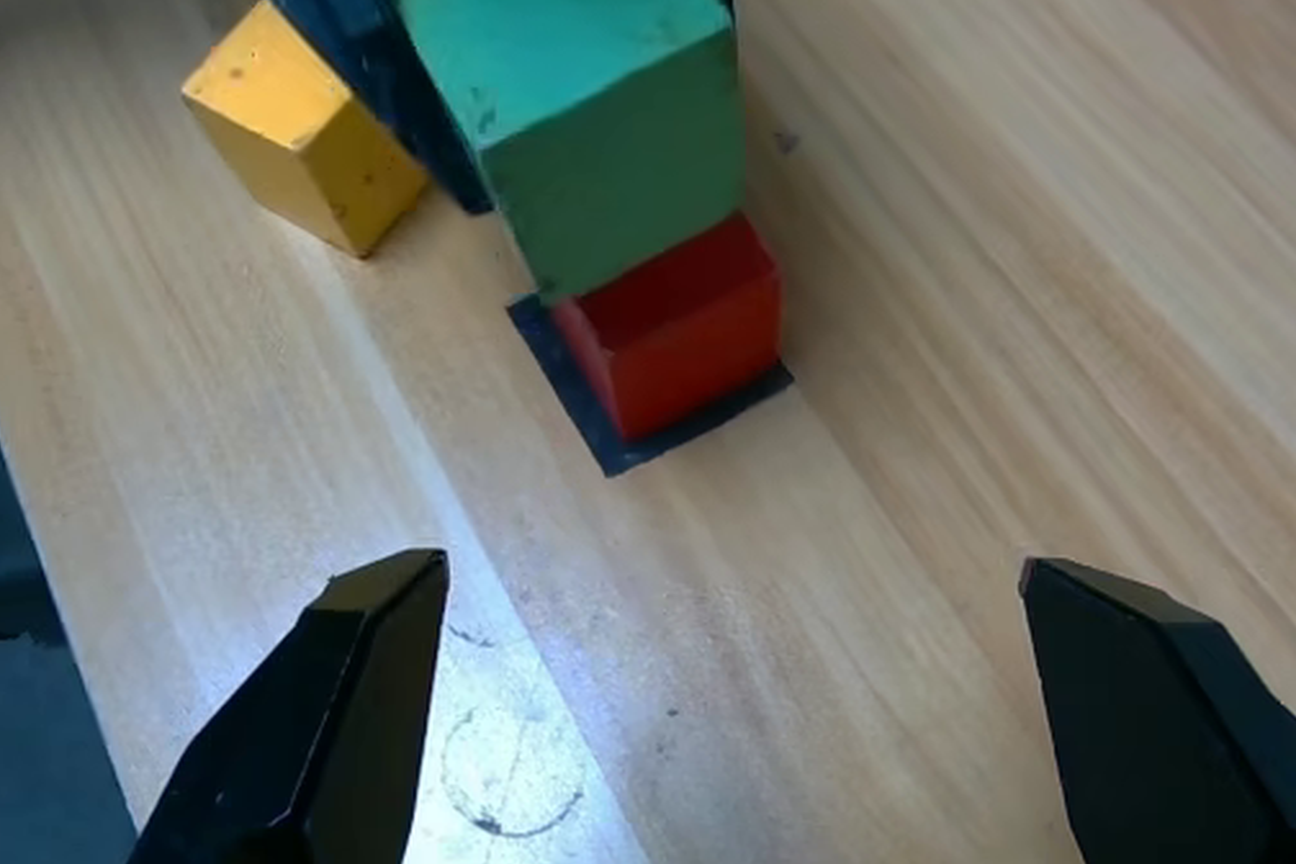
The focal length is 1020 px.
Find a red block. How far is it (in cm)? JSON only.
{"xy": [672, 335], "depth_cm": 20.5}
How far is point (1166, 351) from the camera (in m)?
0.232
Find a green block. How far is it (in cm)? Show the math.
Location: (574, 39)
Edges: (467, 142), (724, 11)
Apparent span = √((724 - 467)² + (142 - 11)²) = 288 px
Physical span ≈ 4.0 cm
Depth = focal length × physical span / apparent span = 1020 × 4.0 / 288 = 14.2 cm
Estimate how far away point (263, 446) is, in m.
0.240
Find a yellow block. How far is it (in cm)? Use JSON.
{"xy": [317, 160], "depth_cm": 23.0}
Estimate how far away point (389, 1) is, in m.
0.152
